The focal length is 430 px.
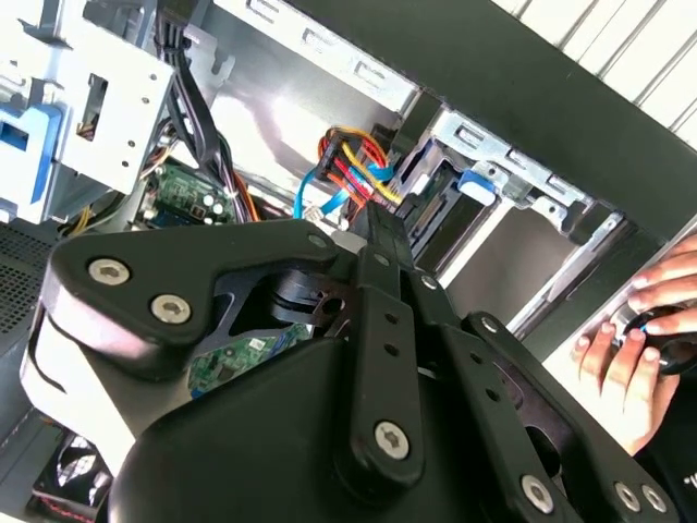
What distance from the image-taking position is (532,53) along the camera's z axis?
155 mm

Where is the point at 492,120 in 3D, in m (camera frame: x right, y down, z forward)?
(0.056, -0.054, 0.166)

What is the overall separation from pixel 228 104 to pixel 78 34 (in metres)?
0.172

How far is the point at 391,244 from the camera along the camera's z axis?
145 mm

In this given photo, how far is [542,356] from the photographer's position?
22.2 cm

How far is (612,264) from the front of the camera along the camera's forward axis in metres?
0.195

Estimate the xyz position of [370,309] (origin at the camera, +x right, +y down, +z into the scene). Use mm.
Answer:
(5, 11, 93)

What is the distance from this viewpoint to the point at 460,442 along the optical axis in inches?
3.10

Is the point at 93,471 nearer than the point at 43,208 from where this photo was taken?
No

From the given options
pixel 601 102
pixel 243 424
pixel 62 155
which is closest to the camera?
pixel 243 424

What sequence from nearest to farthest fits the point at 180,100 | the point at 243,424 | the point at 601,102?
the point at 243,424, the point at 601,102, the point at 180,100

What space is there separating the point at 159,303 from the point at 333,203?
248mm

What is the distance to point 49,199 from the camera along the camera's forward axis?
200 mm

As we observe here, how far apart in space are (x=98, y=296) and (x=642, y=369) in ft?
1.500

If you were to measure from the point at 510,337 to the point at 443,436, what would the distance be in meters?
0.051

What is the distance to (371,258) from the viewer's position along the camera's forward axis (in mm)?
119

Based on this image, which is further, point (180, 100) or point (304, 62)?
point (304, 62)

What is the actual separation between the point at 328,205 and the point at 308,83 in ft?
0.308

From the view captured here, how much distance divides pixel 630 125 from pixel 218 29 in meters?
0.269

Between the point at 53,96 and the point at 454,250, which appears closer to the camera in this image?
the point at 53,96

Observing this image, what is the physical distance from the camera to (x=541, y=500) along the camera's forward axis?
0.210 feet

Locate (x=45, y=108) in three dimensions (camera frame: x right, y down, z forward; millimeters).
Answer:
(-120, -60, 169)

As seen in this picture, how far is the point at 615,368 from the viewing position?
16.11 inches
